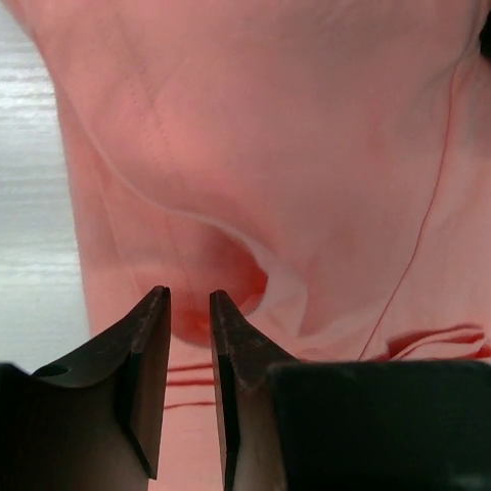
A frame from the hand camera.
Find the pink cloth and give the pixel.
x=285, y=153
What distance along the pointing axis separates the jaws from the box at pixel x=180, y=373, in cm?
Not in this picture.
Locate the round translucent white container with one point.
Not in view.
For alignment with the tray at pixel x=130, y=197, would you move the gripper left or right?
Tray not found.
